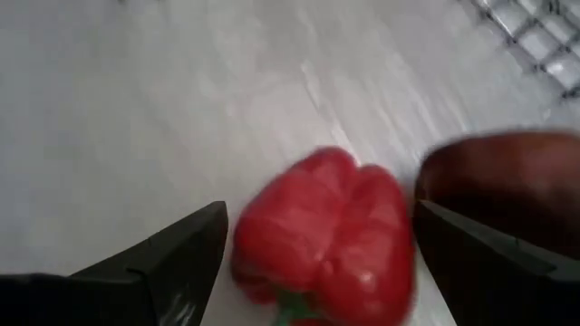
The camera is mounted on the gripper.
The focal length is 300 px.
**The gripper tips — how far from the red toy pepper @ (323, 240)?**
11 mm

